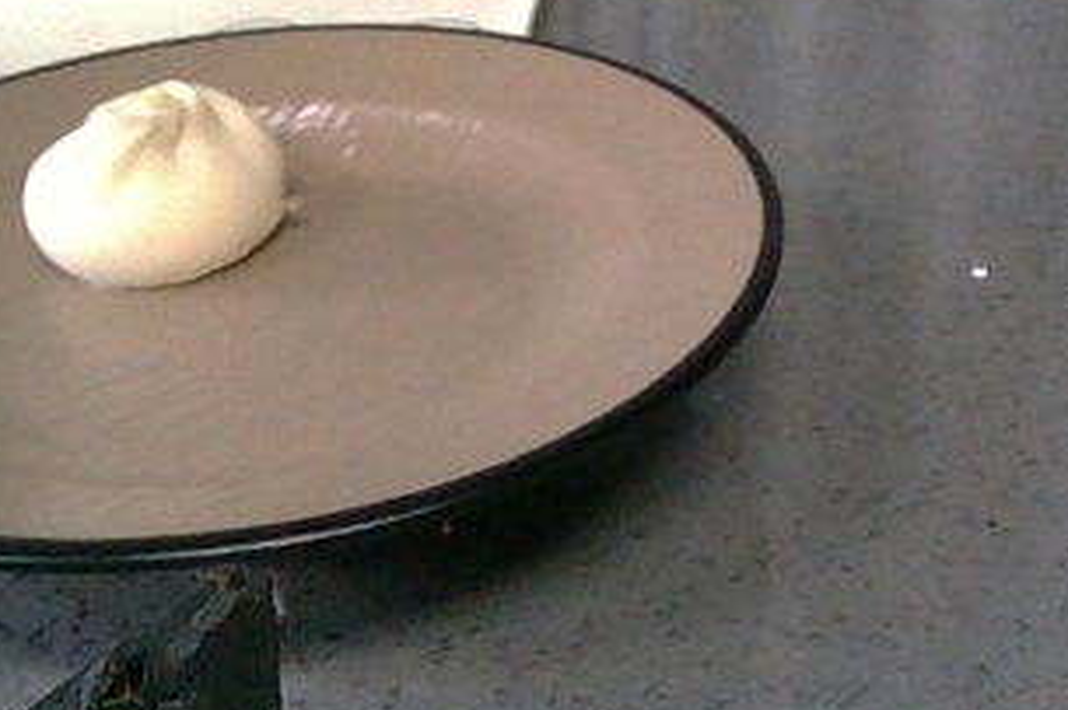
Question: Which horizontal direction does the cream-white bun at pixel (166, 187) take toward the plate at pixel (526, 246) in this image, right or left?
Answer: right

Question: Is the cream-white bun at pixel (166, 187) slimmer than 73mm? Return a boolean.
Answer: True

